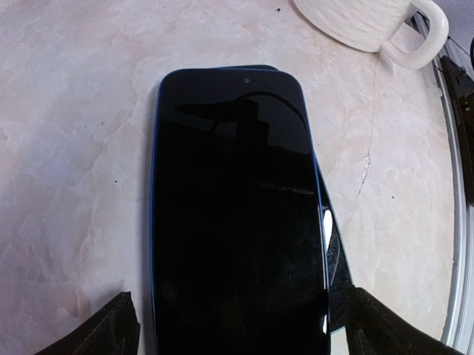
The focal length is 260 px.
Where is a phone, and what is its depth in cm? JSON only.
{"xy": [239, 273], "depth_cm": 10.3}
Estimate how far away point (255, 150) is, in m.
0.122
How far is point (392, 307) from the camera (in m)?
0.120
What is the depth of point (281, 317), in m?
0.099
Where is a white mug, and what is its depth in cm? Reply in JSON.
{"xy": [364, 25], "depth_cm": 16.1}
